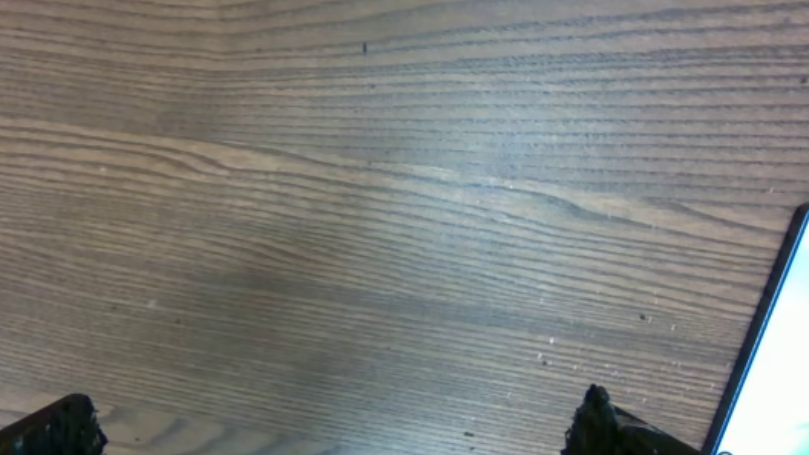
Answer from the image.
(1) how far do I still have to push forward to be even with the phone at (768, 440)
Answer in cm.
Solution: about 12.0 cm
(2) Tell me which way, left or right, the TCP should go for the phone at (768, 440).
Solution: right
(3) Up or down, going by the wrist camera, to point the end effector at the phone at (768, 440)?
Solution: down
